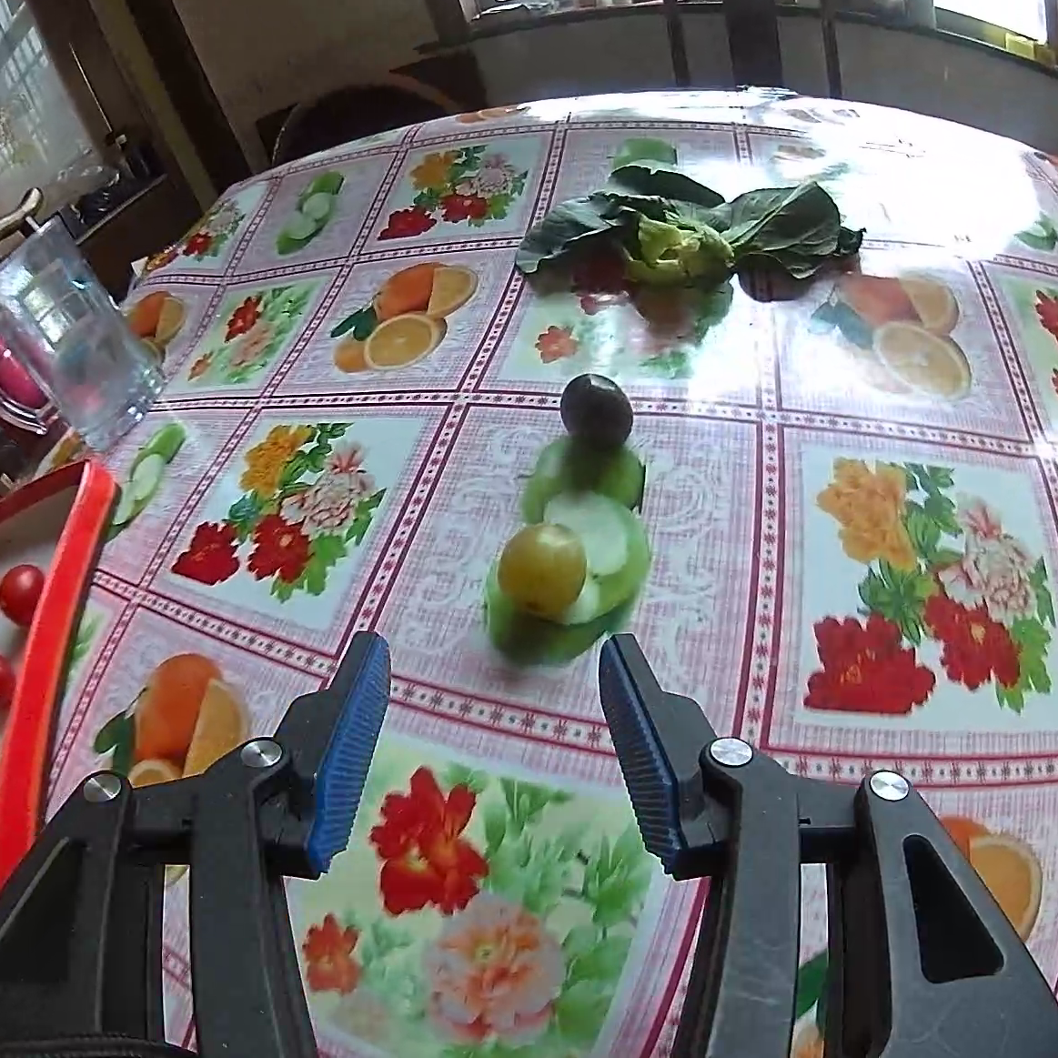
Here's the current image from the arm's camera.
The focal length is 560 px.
From this view, does the yellow-green fruit seen at (541, 564) appear wider than 1.9 inches?
Options: Yes | No
No
Vertically in the image, from the dark plum to the leafy green vegetable: up or down?
Options: down | up
up
The yellow-green fruit seen at (541, 564) doesn't move. Which direction in the frame, up or down, does the leafy green vegetable have to travel to reach it?
Options: up | down
down
